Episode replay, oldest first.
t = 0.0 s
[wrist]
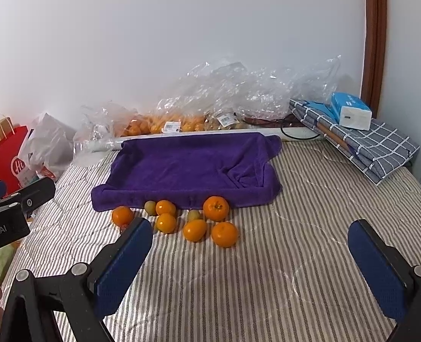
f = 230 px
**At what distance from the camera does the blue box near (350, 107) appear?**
48.6 centimeters

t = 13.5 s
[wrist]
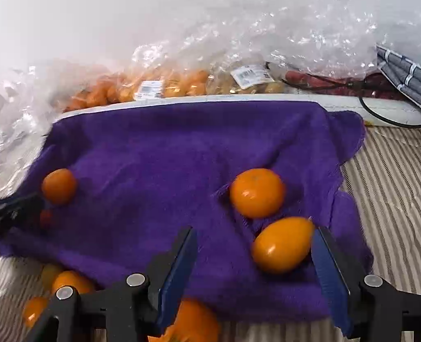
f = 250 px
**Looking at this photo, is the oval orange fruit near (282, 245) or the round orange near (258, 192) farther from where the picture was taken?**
The round orange

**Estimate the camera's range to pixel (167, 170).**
25.6 centimeters

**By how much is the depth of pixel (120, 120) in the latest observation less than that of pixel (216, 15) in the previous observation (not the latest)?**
24.6 centimeters

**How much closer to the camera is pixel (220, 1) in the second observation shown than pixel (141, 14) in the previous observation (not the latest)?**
21.2 centimeters

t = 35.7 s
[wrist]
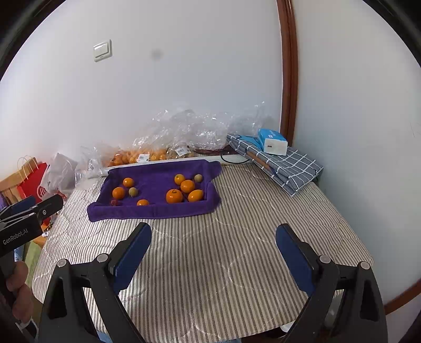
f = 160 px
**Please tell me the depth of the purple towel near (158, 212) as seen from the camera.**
36.9 centimeters

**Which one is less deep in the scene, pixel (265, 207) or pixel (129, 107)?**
Pixel (265, 207)

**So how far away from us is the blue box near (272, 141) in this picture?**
52.8 centimeters

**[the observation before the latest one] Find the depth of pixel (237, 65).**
33.1 centimeters

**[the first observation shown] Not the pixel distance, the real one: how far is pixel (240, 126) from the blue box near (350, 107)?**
29.3 centimeters

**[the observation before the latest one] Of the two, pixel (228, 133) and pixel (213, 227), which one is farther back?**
Pixel (228, 133)

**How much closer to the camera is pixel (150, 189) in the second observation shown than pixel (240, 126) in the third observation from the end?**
37.6 centimeters

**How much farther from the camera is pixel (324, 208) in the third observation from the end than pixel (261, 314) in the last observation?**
18.7 centimeters

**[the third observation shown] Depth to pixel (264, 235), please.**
32.7 centimeters

